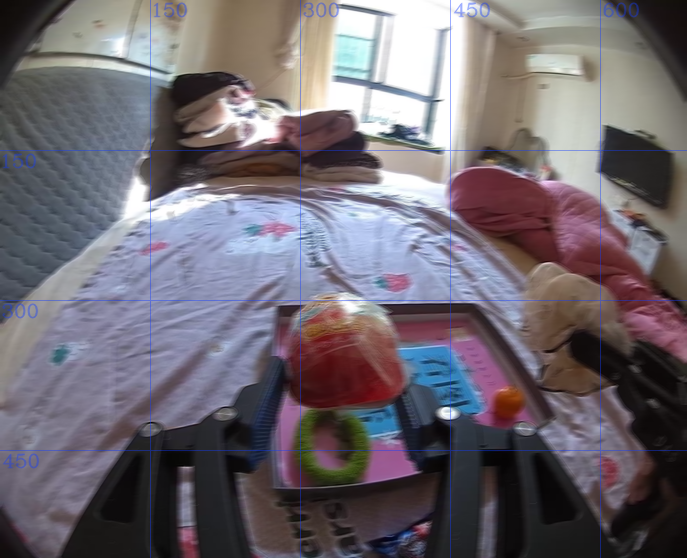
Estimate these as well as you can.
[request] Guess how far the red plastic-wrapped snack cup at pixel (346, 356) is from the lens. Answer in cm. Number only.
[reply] 9.7
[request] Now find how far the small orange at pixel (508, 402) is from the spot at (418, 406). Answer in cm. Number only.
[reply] 22.6
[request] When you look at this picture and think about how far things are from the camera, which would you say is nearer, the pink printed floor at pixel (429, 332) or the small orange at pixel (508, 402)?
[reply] small orange
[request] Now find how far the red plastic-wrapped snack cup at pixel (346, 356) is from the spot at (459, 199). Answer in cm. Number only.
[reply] 93.6
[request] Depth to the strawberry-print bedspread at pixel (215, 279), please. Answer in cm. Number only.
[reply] 39.7
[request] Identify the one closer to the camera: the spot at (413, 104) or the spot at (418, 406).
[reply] spot at (418, 406)
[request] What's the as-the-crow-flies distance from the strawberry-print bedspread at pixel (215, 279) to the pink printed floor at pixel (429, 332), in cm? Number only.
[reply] 34.0
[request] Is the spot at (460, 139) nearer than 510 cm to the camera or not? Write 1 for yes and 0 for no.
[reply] 1
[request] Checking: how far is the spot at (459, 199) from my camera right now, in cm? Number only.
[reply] 84.4
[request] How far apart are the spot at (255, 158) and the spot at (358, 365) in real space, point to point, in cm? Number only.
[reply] 122.9
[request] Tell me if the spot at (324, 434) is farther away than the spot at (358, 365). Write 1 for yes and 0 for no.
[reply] 1
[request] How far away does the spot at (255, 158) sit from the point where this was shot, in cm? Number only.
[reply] 106.2
